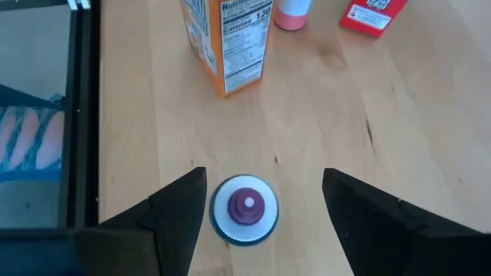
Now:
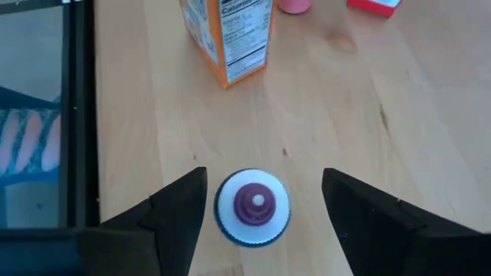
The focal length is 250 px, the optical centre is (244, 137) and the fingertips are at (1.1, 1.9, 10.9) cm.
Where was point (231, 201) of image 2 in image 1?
[225, 203]
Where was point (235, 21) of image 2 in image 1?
[234, 38]
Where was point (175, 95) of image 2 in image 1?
[175, 102]
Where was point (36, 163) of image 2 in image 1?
[30, 161]
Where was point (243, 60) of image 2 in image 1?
[241, 73]
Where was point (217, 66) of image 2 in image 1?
[216, 77]
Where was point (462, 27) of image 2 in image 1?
[445, 50]
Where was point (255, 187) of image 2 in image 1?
[247, 191]
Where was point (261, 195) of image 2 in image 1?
[252, 198]
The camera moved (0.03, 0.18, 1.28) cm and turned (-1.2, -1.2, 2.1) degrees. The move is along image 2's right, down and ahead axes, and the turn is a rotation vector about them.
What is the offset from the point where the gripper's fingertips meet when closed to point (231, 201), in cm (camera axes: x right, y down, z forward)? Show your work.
In image 1: (225, 203)
Lens distortion: small
Corrected for the turn = (225, 203) rotated by (1.2, 1.2, -2.1) degrees = (233, 198)
Shift in y = 198 - 201 = -3 px, too small to triangulate
Estimated depth: about 8.9 cm
Right of the camera = (x - centre x) * depth / focal length = (231 - 244) * 8.9 / 250 = -0.5 cm
Down from the camera = (y - centre y) * depth / focal length = (201 - 137) * 8.9 / 250 = 2.3 cm
From the fingertips = (right, down, depth) - fingertips = (-0.5, 2.3, 8.9) - (1.1, 1.9, 10.9) = (-1.6, 0.4, -2.0) cm
Between the fingers? yes
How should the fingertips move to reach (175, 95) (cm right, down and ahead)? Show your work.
In image 1: (175, 102)
Lens distortion: small
Corrected for the turn = (175, 102) rotated by (1.2, 1.2, -2.1) degrees = (179, 99)
Shift in x = 179 - 175 = 4 px, too small to triangulate
Estimated depth: about 21.3 cm
Right of the camera = (x - centre x) * depth / focal length = (175 - 244) * 21.3 / 250 = -5.9 cm
Down from the camera = (y - centre y) * depth / focal length = (95 - 137) * 21.3 / 250 = -3.6 cm
From the fingertips = (right, down, depth) - fingertips = (-5.9, -3.6, 21.3) - (1.1, 1.9, 10.9) = (-7.0, -5.5, 10.4) cm
Between the fingers? no
